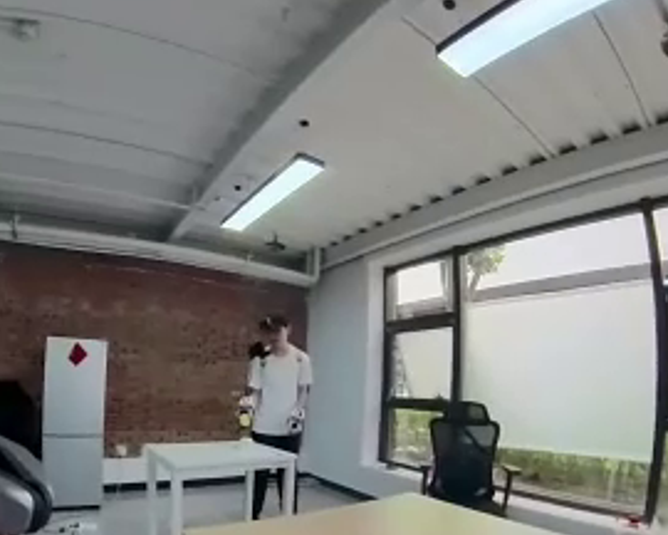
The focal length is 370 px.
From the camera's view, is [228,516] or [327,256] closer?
[228,516]

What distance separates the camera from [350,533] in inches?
37.27

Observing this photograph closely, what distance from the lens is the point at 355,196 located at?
146.49 inches

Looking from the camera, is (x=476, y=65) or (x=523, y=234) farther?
(x=523, y=234)

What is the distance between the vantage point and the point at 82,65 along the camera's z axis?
1.87 meters

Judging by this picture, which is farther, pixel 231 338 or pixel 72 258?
pixel 231 338

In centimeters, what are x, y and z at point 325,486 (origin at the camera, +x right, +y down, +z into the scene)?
(-2.7, 264.5, 404.6)

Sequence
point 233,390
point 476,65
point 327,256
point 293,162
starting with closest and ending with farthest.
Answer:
point 476,65 < point 293,162 < point 233,390 < point 327,256

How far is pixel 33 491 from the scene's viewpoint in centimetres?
13.1

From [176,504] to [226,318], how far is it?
289.0 cm

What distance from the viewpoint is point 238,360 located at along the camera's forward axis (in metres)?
4.32

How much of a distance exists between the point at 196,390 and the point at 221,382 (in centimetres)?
32.4

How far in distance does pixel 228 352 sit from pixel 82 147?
8.926 ft

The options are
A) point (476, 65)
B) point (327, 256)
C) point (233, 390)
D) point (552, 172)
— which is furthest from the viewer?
point (327, 256)

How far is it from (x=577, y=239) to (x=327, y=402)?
324.6cm

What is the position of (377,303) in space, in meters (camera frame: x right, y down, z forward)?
(0.518, 0.413, 4.491)

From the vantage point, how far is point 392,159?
310.7cm

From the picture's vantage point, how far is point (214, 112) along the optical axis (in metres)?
2.48

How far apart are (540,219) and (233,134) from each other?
101.57 inches

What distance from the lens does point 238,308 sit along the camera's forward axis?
4.49 m

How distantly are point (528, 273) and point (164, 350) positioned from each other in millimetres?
3762

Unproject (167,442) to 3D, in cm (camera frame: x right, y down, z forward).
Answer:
(-182.3, 187.2, 349.6)

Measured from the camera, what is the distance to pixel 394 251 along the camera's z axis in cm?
422.6
